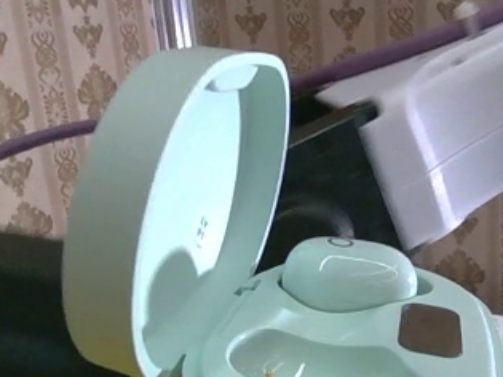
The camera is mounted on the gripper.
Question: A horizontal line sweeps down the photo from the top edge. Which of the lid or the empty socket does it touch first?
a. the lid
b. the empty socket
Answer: a

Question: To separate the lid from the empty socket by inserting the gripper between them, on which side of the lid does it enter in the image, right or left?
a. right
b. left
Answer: a

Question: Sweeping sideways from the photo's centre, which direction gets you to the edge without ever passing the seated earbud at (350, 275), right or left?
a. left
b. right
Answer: a

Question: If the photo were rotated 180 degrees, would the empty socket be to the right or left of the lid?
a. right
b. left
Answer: b

